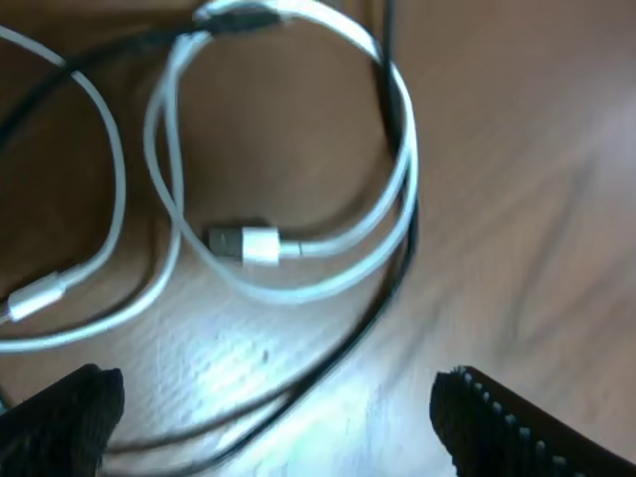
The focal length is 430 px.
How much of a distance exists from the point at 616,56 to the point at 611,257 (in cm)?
10.3

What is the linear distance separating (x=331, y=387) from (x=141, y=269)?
0.306 feet

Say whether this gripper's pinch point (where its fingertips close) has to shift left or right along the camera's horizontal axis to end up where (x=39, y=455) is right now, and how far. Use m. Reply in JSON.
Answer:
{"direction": "left", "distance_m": 0.037}

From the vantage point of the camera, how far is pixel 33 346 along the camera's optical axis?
13.8cm

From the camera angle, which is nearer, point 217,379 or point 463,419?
point 463,419

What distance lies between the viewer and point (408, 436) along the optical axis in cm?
20.2

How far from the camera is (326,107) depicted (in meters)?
0.172

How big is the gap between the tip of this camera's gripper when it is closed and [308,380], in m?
0.089

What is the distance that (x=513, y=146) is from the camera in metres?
0.209

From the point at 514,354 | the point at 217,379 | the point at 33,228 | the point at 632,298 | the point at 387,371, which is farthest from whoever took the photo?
the point at 632,298

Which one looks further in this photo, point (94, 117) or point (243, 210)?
point (243, 210)

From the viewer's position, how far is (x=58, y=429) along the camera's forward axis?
0.241 ft

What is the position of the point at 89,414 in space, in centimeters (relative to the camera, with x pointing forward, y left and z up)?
(8.5, 4.8, -3.7)

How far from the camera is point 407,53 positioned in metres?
0.183

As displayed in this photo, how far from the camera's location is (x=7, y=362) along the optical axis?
136 millimetres

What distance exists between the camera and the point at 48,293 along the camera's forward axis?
13.7cm

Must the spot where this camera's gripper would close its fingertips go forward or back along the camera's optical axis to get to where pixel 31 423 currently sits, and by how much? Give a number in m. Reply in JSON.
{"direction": "back", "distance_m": 0.030}

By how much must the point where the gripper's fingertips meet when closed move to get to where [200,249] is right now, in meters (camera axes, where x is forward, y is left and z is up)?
(0.063, 0.035, 0.030)

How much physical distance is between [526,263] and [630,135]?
0.091 meters

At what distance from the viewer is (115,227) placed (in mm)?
146

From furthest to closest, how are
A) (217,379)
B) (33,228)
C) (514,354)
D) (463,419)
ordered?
(514,354) > (217,379) > (33,228) > (463,419)

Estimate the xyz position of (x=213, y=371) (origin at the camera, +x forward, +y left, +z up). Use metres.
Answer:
(0.164, 0.041, -0.052)

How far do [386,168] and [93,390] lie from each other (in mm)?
138

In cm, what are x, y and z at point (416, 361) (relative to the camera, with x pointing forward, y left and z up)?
(19.9, -4.4, -5.6)

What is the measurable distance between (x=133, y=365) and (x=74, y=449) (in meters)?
0.075

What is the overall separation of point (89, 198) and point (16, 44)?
2.10 inches

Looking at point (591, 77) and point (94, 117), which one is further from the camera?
point (591, 77)
